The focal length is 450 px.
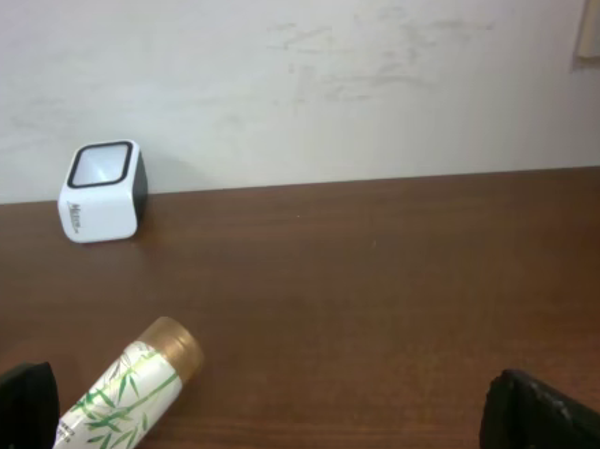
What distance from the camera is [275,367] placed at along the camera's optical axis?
332 mm

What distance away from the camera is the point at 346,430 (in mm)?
283

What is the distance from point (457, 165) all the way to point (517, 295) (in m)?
0.275

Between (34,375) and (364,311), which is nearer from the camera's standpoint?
(34,375)

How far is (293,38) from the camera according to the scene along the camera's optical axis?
546 millimetres

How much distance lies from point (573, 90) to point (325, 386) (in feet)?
1.663

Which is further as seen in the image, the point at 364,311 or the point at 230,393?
the point at 364,311

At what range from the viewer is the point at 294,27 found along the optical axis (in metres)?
0.540

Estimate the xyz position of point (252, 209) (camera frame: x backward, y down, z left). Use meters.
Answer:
(-0.574, -0.019, 0.063)

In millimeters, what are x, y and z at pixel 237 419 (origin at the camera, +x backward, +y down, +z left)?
(-292, 131, 42)

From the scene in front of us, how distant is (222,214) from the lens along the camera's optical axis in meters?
0.564

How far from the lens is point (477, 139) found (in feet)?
2.006

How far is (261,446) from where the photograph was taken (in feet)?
0.900

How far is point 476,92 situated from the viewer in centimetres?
58.1

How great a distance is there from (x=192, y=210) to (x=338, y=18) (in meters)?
0.300

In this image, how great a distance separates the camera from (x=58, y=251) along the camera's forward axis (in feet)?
1.661

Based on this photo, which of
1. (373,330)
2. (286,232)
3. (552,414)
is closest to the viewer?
(552,414)

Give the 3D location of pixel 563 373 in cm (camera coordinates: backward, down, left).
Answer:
(-31.7, 10.3, -18.1)

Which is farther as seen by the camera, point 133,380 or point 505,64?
point 505,64

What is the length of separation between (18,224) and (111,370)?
0.422m

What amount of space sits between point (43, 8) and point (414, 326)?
562mm

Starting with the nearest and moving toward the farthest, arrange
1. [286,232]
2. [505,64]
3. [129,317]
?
[129,317]
[286,232]
[505,64]
